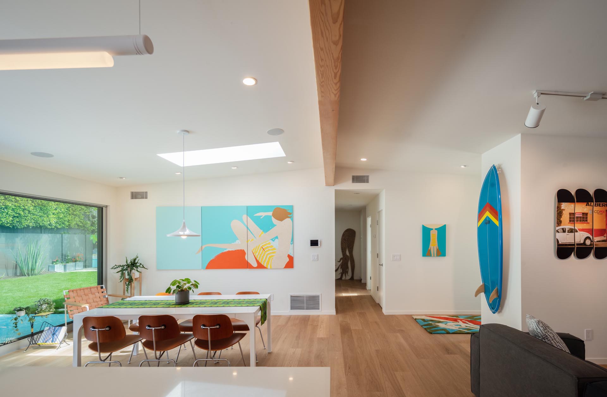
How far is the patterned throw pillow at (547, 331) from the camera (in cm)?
260.0
